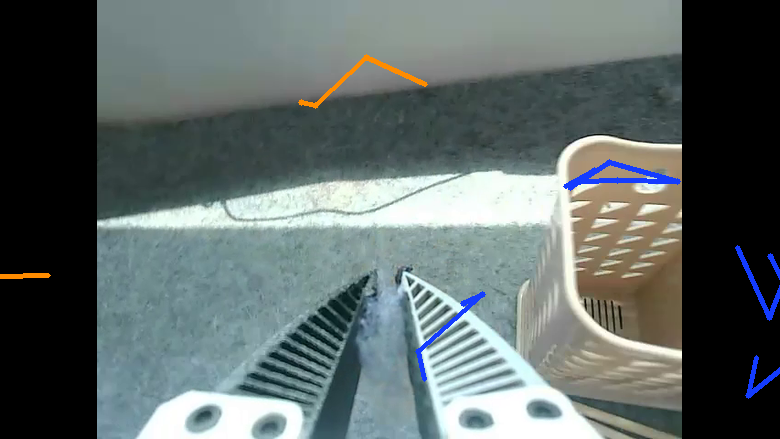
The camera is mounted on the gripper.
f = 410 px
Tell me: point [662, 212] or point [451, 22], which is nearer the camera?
point [662, 212]
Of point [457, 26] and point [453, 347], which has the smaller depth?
point [453, 347]
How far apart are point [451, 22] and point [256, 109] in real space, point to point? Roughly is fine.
204mm
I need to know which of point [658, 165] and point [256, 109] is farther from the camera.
point [256, 109]
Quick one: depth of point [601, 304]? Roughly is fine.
267mm
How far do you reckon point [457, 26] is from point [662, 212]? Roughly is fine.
228mm
